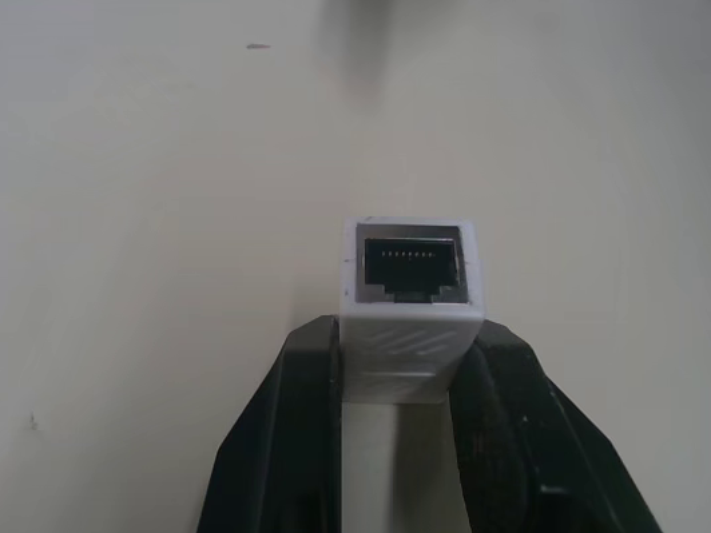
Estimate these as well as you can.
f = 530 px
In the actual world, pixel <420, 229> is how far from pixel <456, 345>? 1.9 cm
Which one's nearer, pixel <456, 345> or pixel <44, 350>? pixel <456, 345>
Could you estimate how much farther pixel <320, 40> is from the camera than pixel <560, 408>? 10.6 cm
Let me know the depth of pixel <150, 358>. 10.5 cm
